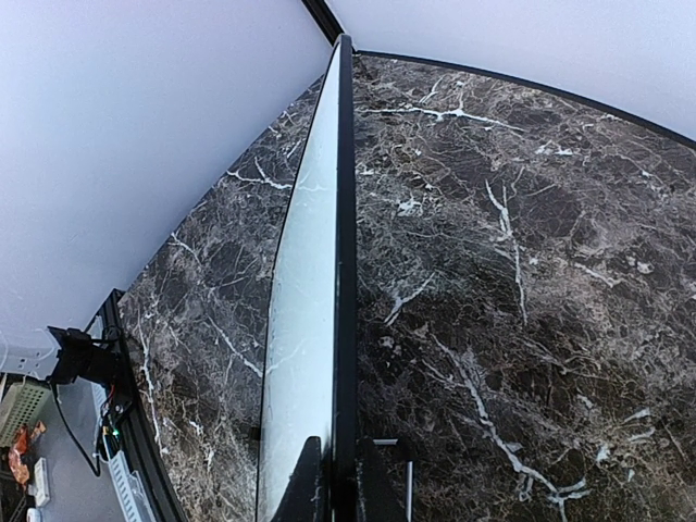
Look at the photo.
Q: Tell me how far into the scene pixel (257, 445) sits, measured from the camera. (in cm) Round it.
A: Roughly 36 cm.
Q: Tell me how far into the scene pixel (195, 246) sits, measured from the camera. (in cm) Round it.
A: Roughly 61 cm.
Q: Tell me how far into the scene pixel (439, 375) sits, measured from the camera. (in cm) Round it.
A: Roughly 31 cm.
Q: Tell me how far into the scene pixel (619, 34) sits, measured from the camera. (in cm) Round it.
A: Roughly 27 cm.
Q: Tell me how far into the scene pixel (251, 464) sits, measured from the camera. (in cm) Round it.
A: Roughly 35 cm.
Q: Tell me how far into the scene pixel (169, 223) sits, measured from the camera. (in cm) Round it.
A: Roughly 70 cm.
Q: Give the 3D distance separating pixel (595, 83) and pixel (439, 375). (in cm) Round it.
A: Roughly 40 cm.
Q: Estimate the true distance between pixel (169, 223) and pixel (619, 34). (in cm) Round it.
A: Roughly 80 cm.
